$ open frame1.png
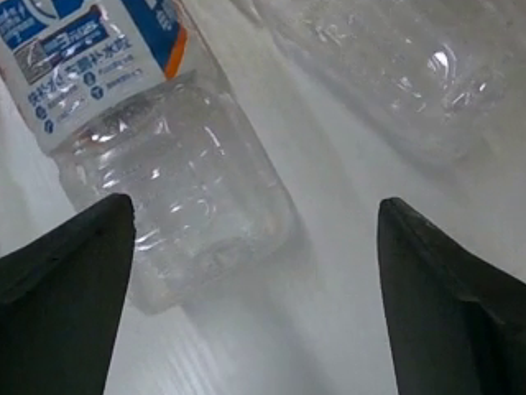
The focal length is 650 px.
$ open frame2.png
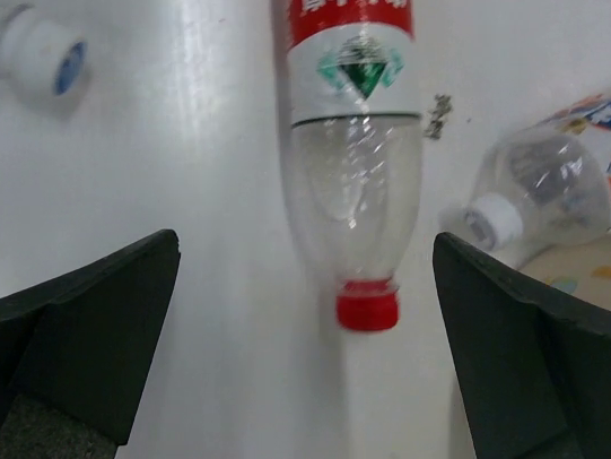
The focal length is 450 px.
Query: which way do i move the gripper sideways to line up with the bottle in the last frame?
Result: right
